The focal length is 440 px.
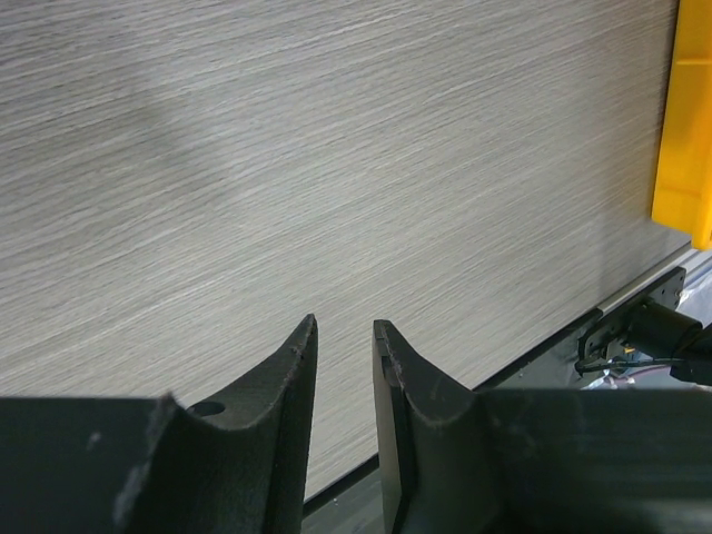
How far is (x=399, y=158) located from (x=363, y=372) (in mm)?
165

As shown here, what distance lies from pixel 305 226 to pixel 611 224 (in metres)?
0.343

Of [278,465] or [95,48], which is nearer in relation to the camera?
[278,465]

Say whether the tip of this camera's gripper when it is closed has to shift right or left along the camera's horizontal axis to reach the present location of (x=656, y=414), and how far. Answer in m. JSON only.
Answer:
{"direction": "right", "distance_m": 0.027}

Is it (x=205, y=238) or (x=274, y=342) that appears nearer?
(x=205, y=238)

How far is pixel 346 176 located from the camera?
0.269 metres

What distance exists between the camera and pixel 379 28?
0.244m

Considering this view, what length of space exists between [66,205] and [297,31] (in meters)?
0.141

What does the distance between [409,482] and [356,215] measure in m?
0.230

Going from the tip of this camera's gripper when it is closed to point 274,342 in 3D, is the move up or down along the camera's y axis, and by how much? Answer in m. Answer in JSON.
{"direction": "down", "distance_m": 0.030}

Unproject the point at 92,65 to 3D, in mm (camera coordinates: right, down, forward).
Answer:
(-114, -88, 186)

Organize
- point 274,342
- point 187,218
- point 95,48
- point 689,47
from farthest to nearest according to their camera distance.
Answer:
point 689,47 > point 274,342 > point 187,218 > point 95,48

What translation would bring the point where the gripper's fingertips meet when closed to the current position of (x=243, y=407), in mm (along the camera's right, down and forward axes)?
(-16, 6, -74)

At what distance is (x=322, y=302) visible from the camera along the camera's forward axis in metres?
0.296

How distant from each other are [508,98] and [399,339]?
10.11 inches

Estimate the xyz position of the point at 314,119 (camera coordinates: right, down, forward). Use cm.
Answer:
(-2.4, -8.4, 24.5)

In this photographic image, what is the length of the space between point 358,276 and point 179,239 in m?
0.121

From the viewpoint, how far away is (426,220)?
1.036 ft

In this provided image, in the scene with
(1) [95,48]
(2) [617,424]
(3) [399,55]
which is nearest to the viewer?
(2) [617,424]

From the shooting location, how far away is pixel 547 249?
0.406 m

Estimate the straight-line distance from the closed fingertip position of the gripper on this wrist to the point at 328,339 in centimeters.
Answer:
16.6

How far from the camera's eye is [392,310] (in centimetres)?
33.3

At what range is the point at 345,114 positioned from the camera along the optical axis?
253mm

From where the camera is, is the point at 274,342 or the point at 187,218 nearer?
the point at 187,218

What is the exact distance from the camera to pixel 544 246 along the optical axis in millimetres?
402

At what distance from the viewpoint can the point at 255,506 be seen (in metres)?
0.061

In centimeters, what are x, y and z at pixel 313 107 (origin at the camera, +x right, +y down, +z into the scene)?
(-2.4, -9.0, 24.2)
